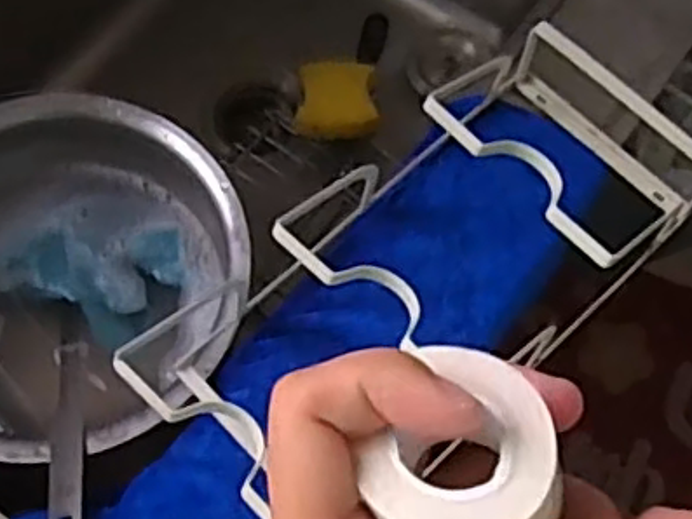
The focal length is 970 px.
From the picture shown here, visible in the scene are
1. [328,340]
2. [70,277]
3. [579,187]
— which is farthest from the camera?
[70,277]

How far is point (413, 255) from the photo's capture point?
26.94 inches

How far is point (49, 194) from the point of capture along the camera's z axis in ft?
2.667

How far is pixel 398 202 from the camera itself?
715 mm

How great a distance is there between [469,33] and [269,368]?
472 mm

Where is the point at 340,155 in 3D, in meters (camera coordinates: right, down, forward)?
(-0.006, -0.101, 0.948)

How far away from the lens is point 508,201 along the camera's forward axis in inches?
27.41

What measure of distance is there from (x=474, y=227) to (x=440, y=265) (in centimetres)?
3.8

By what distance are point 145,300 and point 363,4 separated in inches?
16.00

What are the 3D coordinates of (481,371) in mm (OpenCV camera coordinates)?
(32, 26, 231)

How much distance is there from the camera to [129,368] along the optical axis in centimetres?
53.2

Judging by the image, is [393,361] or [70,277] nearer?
[393,361]

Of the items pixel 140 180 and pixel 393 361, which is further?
pixel 140 180

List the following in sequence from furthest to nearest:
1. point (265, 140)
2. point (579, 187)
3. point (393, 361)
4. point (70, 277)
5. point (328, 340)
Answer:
point (265, 140), point (70, 277), point (579, 187), point (328, 340), point (393, 361)

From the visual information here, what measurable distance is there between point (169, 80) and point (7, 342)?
0.335m

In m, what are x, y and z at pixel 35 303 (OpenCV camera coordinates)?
(-0.254, 0.036, 0.782)

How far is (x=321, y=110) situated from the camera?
3.014 feet

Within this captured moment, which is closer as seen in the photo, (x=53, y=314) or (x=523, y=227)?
(x=523, y=227)

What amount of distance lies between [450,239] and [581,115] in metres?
0.144

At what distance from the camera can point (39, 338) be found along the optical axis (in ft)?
2.548

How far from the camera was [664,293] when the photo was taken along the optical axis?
5.143 ft

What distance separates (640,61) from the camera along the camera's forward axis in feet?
2.454

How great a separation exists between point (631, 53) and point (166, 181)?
1.280ft
